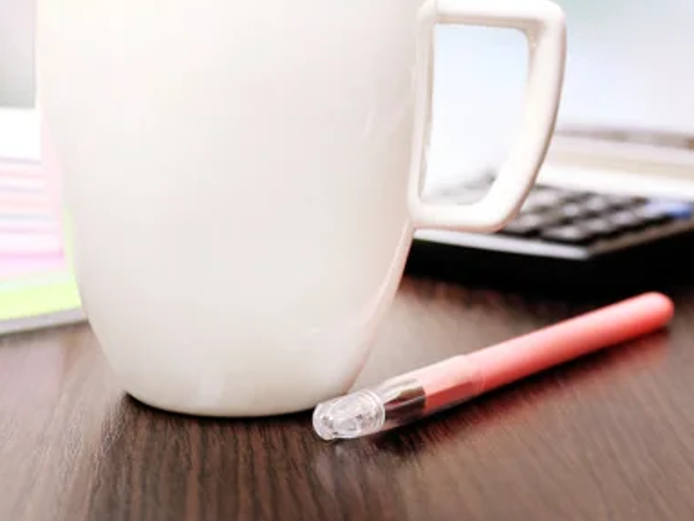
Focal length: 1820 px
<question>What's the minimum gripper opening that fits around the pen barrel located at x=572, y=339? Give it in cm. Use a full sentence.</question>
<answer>From the image, the width of the pen barrel located at x=572, y=339 is estimated at 1.0 centimetres.</answer>
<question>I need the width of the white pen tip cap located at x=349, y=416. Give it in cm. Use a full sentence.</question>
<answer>The breadth of the white pen tip cap located at x=349, y=416 is about 0.9 centimetres.</answer>
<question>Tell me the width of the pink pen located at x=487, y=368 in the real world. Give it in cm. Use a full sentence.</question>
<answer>The pink pen located at x=487, y=368 has a width of 0.9 centimetres.</answer>
